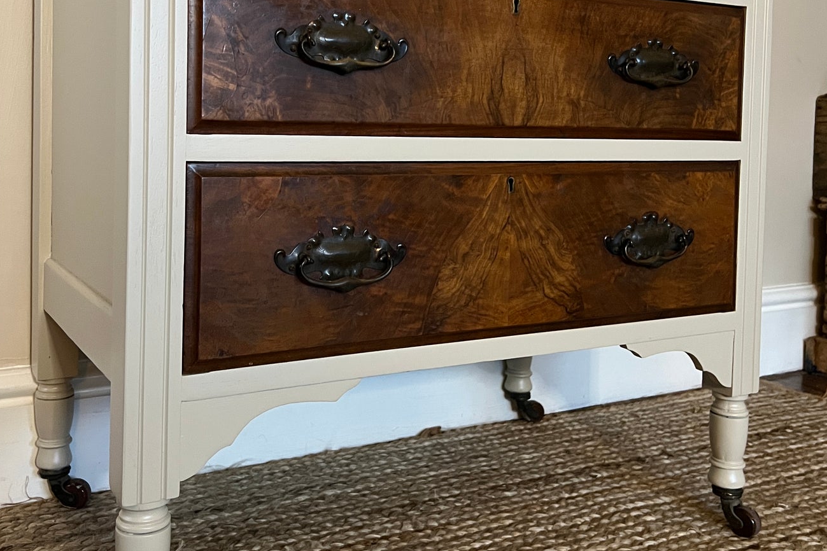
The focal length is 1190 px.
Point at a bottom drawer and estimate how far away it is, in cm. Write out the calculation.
Location: (444, 251)
Edges: (188, 271), (733, 237)
Size in the image = sqrt((733 - 188)**2 + (271 - 237)**2) = 546 px
True size ~ 56.8 cm
Distance from the camera = focal length * true size / size in the image = 1190 * 56.8 / 546 = 123.8 cm
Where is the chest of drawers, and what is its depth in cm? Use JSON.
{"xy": [374, 98], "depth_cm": 119.4}
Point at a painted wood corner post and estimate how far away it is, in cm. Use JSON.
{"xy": [147, 209], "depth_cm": 108.4}
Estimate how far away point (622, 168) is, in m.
1.36
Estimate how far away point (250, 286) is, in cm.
113.4
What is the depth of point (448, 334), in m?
1.25
